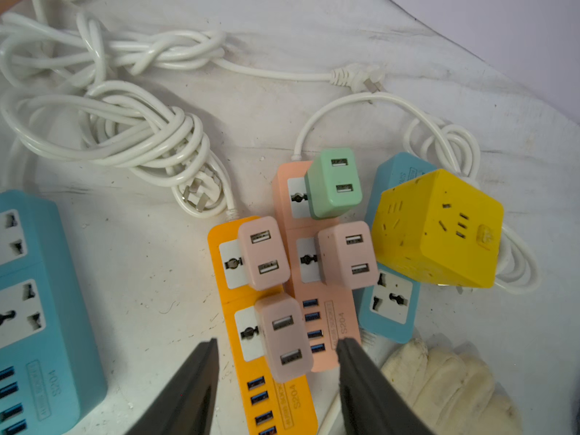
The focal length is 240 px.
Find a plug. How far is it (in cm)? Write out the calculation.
Pixel: (278, 311)
Edge pixels: (263, 342), (306, 331)
Apparent size = √((306 − 263)² + (342 − 331)²) = 44 px
Real size ≈ 2.6 cm
Distance from the camera = focal length × real size ÷ apparent size = 240 × 2.6 ÷ 44 = 14.2 cm
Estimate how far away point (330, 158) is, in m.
0.174
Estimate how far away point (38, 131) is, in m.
0.220
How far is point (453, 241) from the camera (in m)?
0.157
